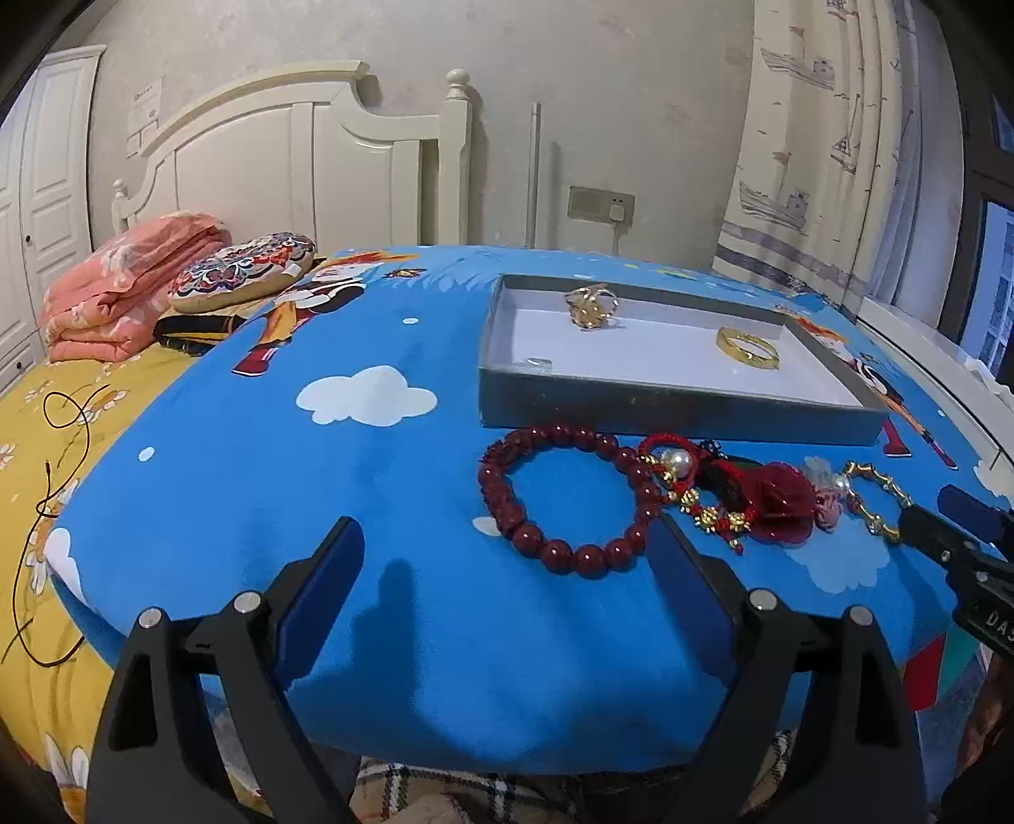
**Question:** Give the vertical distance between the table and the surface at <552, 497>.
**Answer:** It's 0.0 centimetres up.

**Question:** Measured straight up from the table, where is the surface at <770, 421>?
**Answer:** It's 1.6 centimetres up.

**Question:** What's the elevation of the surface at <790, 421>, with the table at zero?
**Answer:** Its height is 1.7 centimetres.

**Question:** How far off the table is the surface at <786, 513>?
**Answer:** Its height is 1.8 centimetres.

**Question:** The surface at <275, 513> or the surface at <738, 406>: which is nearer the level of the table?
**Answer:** The surface at <275, 513> is lower.

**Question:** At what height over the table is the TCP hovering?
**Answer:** I'd estimate 1.6 centimetres.

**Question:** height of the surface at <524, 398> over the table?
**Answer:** Its height is 1.9 centimetres.

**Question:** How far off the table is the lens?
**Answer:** The camera is at 12.2 centimetres.

